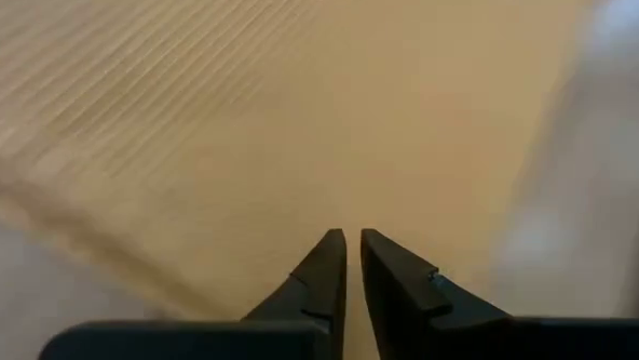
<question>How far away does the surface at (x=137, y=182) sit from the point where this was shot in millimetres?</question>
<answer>103 mm</answer>
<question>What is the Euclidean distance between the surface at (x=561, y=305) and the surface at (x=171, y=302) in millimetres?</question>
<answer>191 mm</answer>
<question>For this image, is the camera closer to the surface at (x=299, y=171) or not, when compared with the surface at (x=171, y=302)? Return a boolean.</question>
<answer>false</answer>
